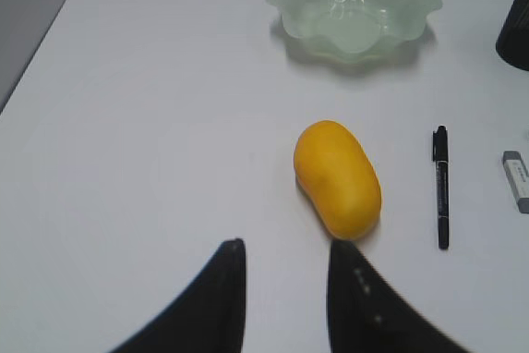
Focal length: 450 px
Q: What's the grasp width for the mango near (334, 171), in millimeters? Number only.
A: 60
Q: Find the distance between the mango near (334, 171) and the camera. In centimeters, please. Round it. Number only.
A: 38
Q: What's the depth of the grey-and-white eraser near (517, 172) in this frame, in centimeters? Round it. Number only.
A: 43
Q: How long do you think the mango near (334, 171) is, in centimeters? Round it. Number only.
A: 11
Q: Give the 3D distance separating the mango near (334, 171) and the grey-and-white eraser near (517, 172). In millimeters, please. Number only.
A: 188
